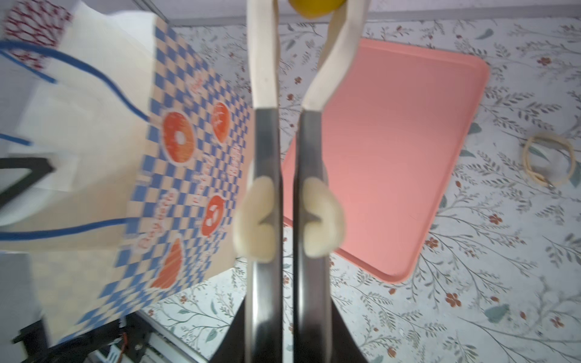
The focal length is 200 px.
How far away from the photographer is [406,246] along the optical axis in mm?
320

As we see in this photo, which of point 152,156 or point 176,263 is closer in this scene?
point 152,156

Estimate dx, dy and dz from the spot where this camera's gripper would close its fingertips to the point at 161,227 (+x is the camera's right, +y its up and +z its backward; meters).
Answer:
(-0.121, 0.004, -0.099)

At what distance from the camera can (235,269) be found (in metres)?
0.409

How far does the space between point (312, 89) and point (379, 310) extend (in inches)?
14.31

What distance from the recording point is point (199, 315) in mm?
412

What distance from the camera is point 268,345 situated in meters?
0.053

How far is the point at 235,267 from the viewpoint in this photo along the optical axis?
409mm

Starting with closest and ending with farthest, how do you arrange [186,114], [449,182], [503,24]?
[186,114]
[449,182]
[503,24]

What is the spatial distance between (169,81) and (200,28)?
544mm

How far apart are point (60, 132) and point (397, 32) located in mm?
549

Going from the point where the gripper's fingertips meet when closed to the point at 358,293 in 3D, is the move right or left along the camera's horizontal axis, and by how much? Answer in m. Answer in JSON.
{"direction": "right", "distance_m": 0.115}

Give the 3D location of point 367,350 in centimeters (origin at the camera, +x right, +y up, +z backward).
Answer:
(12.2, -25.2, -31.3)

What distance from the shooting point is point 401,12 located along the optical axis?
41.9cm

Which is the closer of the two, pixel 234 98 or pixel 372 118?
pixel 234 98

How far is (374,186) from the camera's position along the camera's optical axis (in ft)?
1.154

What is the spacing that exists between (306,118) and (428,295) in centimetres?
36.3

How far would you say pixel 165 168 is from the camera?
18.6cm

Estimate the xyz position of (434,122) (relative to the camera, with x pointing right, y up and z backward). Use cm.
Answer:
(24.6, 8.5, -34.3)

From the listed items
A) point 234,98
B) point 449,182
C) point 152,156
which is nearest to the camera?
point 152,156

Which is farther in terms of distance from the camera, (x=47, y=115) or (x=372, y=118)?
(x=372, y=118)

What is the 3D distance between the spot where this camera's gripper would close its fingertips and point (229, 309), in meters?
0.375

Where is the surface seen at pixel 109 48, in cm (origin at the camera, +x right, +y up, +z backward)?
(-20.8, 13.9, -23.5)

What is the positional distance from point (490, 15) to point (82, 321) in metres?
0.683

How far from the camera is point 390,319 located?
1.023ft

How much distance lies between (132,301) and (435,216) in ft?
1.329

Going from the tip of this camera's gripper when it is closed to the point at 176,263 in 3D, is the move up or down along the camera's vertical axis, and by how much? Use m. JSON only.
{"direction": "down", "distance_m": 0.042}
